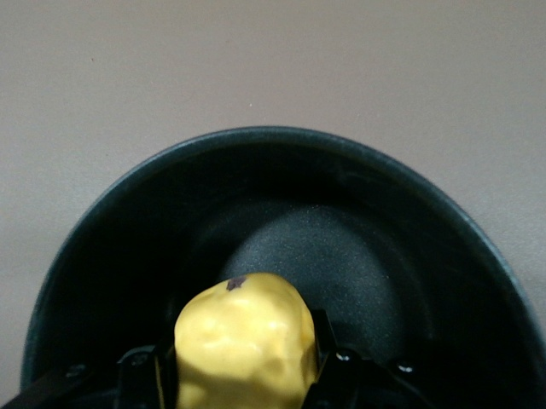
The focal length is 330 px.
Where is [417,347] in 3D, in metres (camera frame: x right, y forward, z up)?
(0.071, 0.163, -0.070)

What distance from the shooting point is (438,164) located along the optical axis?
180 millimetres

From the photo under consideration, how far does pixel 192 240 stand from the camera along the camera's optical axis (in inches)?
7.23

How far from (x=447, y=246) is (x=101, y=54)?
0.258 metres

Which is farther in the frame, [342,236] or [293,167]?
[342,236]

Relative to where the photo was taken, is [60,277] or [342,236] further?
[342,236]

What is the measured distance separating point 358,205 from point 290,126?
0.220 ft

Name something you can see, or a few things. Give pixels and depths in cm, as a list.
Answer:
- pot [281,221]: 18.8 cm
- yellow potato [246,346]: 11.5 cm

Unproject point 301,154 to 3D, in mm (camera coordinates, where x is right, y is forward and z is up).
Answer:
(10, 119, 18)

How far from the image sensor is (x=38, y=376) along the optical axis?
4.58 inches

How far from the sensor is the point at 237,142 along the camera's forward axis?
113 millimetres

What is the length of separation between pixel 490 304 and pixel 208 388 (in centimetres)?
9.7

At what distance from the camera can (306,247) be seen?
0.603 feet

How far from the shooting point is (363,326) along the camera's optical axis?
171mm

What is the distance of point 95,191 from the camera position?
22.5 centimetres

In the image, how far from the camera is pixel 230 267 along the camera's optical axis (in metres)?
0.191

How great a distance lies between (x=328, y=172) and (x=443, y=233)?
0.047 meters

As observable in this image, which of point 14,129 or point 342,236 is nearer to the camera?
point 342,236
